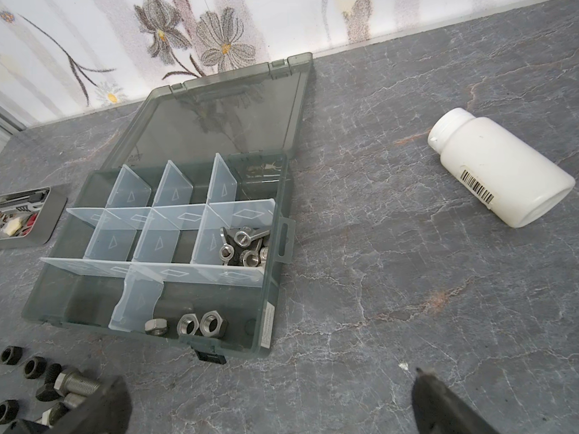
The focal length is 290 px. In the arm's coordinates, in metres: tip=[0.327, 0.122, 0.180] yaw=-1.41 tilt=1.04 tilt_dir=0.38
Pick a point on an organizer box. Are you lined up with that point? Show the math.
Organizer box: at (271, 288)
Spot straight below the gripper: (339, 408)
Error right in the picture ≈ -0.045 m
Error up in the picture ≈ 0.087 m
Picture right, in the arm's axes = (cos(yaw), sin(yaw)) = (cos(-1.41), sin(-1.41)) = (0.160, -0.987)
Picture up, in the arm's axes = (-sin(yaw), cos(yaw)) = (0.987, 0.160)
Move = error right × picture right + error up × picture up = -0.045 × (0.160, -0.987) + 0.087 × (0.987, 0.160) = (0.079, 0.058) m
New position = tip + move = (0.327, 0.122) + (0.079, 0.058) = (0.406, 0.180) m
Length of the move = √(0.079² + 0.058²) = 0.098 m
Lined up (within 0.02 m)? 0.098 ≥ 0.02, so no
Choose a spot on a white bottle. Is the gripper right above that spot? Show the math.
White bottle: at (500, 170)
Spot straight below the gripper: (339, 408)
Error right in the picture ≈ 0.150 m
Error up in the picture ≈ 0.152 m
Picture right, in the arm's axes = (cos(yaw), sin(yaw)) = (cos(-1.41), sin(-1.41)) = (0.160, -0.987)
Picture up, in the arm's axes = (-sin(yaw), cos(yaw)) = (0.987, 0.160)
Move = error right × picture right + error up × picture up = 0.150 × (0.160, -0.987) + 0.152 × (0.987, 0.160) = (0.174, -0.124) m
New position = tip + move = (0.327, 0.122) + (0.174, -0.124) = (0.501, -0.002) m
Length of the move = √(0.174² + (-0.124)²) = 0.214 m
Lined up (within 0.02 m)? 0.214 ≥ 0.02, so no
